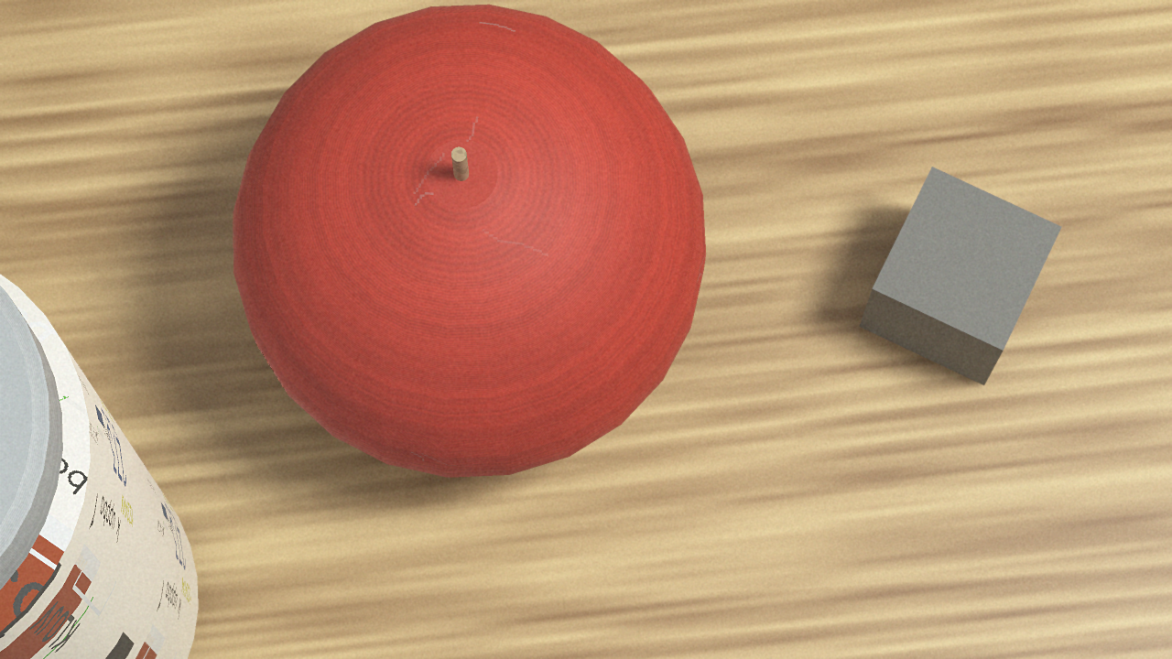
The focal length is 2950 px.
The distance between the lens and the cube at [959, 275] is 21.1 inches.
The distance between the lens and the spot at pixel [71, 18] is 22.8 inches.
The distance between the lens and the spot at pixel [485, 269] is 19.1 inches.
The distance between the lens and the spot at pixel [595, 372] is 19.6 inches.
